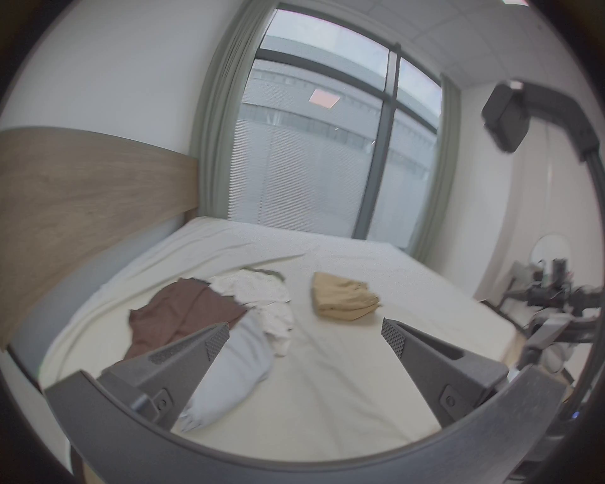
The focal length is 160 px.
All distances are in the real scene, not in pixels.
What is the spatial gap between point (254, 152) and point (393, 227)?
5.418ft

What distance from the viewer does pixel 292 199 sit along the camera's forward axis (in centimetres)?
150.5

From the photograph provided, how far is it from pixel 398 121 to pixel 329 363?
2137mm

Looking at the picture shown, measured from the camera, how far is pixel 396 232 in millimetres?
1757

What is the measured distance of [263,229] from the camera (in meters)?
1.264

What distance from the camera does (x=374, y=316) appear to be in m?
0.540

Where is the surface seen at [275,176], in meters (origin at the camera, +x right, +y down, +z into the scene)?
(-0.234, -0.599, 1.402)

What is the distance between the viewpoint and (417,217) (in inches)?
66.16

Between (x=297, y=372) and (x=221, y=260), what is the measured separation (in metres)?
0.552

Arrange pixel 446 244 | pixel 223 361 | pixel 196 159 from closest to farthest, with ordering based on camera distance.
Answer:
pixel 223 361 → pixel 196 159 → pixel 446 244

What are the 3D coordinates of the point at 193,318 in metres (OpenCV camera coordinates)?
(-0.260, 0.182, 0.328)

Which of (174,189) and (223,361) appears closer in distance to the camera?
(223,361)

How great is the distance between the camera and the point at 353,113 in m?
1.327

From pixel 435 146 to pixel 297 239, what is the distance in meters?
1.980

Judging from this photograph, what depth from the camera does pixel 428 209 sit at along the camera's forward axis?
1569mm

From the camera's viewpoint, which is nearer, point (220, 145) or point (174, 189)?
point (174, 189)

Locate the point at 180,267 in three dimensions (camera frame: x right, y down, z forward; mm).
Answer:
(-476, 96, 546)

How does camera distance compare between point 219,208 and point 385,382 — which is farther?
point 219,208

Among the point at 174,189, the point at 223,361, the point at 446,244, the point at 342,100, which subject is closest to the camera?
the point at 223,361

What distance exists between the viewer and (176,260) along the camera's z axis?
58.3 cm

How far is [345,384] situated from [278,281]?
38.7cm

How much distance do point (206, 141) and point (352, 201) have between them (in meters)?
1.461

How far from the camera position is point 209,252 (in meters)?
0.719
